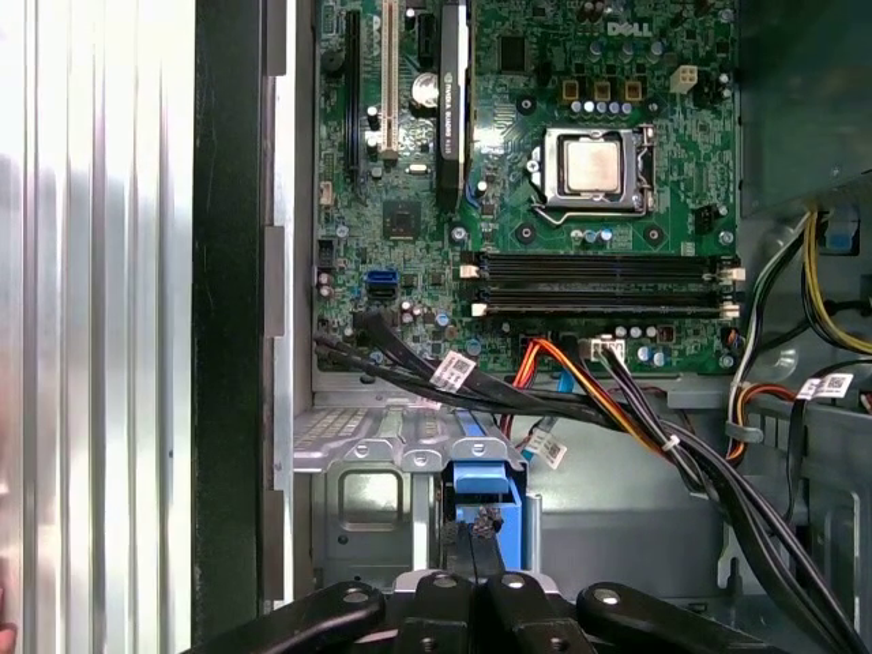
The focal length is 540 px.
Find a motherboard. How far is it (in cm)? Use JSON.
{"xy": [527, 157], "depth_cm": 31.2}
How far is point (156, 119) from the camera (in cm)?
32.2
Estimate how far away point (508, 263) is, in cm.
30.4
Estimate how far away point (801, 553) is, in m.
0.225
